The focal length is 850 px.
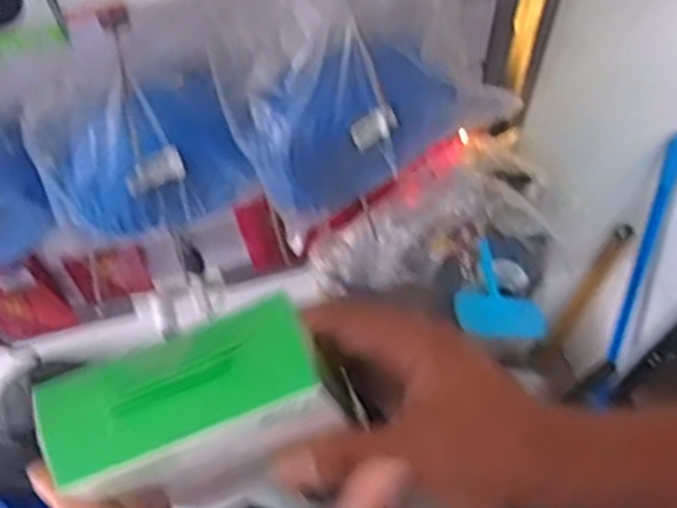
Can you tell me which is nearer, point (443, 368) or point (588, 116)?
point (443, 368)

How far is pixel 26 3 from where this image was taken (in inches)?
21.06

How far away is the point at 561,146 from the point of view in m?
1.32

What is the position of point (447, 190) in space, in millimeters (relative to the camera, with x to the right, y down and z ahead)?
(115, -67, 899)

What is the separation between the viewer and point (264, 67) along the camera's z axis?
676 millimetres

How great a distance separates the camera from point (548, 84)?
1249mm

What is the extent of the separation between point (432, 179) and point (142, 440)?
0.66 meters

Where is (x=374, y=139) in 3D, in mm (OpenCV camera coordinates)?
(31, -98, 727)

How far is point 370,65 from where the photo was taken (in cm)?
66.0

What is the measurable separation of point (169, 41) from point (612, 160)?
818 mm

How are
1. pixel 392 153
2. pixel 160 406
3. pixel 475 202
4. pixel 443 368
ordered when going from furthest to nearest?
pixel 475 202
pixel 392 153
pixel 443 368
pixel 160 406

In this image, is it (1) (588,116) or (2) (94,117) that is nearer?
(2) (94,117)

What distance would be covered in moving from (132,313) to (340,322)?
79.6cm

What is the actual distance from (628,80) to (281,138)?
64.2 centimetres

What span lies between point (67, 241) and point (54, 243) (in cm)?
1.4

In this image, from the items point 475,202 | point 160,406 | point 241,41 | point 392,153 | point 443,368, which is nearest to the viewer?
point 160,406

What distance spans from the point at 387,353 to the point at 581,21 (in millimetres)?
907

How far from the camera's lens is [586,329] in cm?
177.6

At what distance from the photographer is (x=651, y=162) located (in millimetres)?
1218

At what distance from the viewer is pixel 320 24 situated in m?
0.65

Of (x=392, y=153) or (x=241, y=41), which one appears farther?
(x=392, y=153)

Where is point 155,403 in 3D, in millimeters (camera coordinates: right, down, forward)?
(-59, 48, 275)

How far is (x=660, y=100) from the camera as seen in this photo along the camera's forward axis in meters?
1.13
